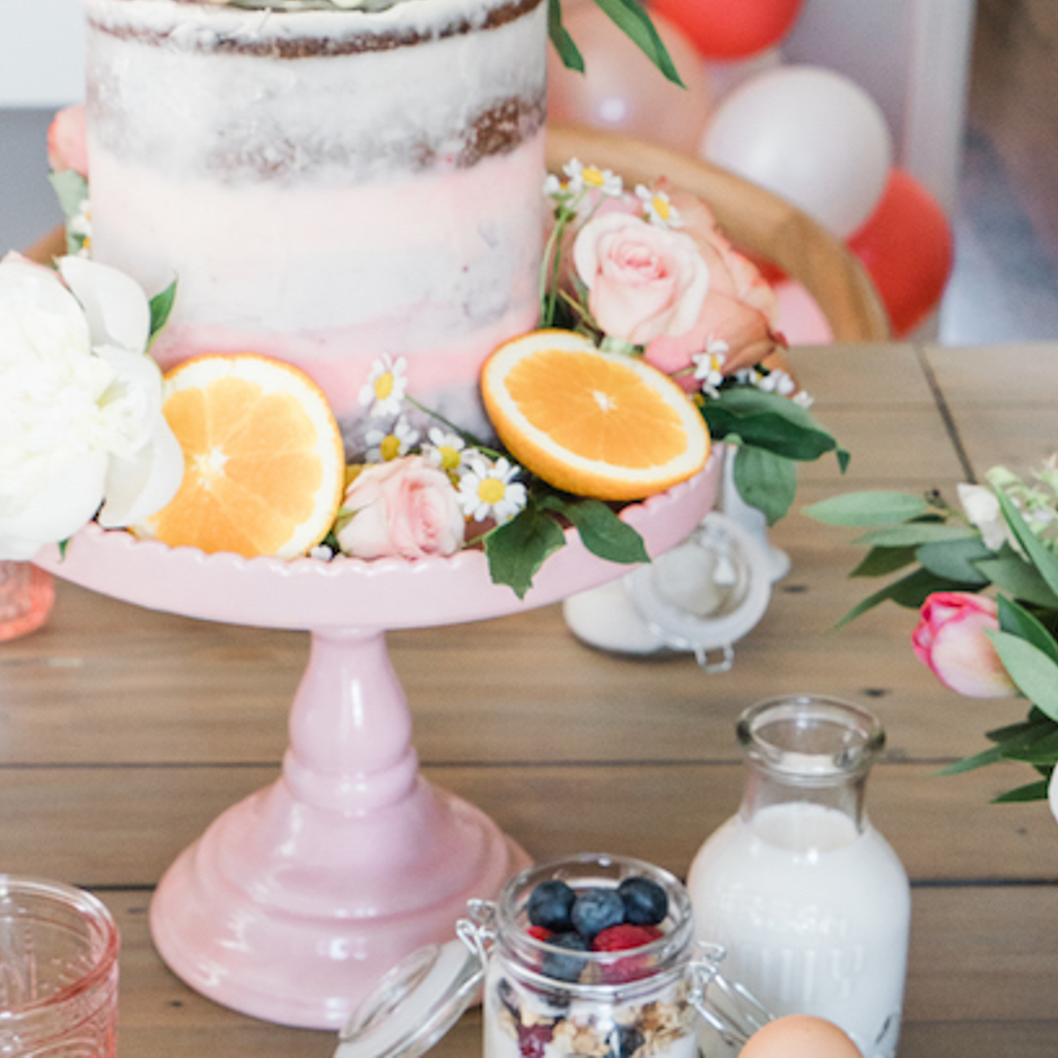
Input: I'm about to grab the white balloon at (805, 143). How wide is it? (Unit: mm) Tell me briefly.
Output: I'd estimate 113 millimeters.
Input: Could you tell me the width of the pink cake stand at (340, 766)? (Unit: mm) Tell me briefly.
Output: Looks like 193 millimeters.
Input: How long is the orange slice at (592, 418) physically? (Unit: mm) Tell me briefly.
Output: It's 78 millimeters long.
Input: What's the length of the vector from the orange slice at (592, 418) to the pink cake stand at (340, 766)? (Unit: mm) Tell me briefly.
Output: ~158 millimeters
